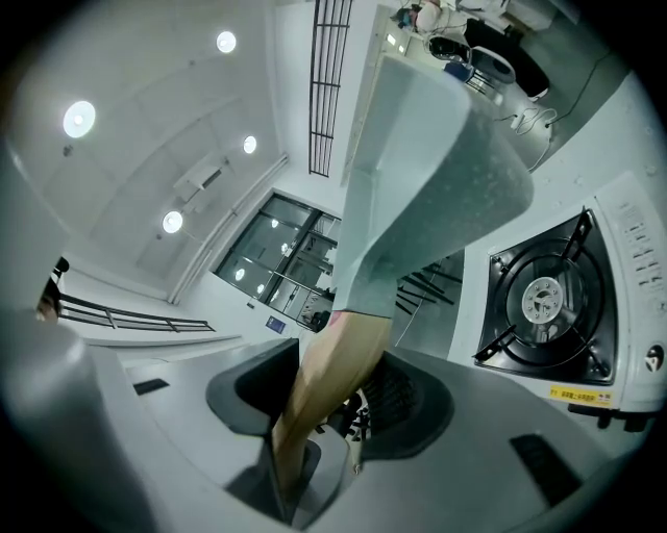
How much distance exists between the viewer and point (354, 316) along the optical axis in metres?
0.075

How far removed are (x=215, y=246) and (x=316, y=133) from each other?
168.17 inches

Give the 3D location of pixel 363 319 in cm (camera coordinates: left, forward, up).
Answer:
(-1.5, 7.5, -2.7)

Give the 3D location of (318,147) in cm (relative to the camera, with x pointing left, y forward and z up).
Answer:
(40.5, 404.0, 352.3)

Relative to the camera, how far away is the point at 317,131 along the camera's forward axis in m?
3.580

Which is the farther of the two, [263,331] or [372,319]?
[263,331]

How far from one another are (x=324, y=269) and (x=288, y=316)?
5.236 ft

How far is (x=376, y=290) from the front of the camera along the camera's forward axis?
0.264ft

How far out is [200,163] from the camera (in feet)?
9.096

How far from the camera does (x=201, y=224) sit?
353.9cm

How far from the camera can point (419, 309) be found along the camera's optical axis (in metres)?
2.093

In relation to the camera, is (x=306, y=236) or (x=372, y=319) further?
(x=306, y=236)

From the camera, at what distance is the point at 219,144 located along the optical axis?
287.6cm

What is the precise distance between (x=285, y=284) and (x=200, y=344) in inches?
95.82

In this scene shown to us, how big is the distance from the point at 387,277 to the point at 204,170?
478.6 cm

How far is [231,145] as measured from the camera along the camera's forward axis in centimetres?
315.3

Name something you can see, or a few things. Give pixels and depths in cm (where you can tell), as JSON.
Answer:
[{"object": "handle", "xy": [327, 385], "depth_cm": 6.7}, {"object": "pan", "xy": [439, 176]}]

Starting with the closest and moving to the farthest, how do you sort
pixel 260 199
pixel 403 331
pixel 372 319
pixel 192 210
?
pixel 372 319, pixel 403 331, pixel 192 210, pixel 260 199
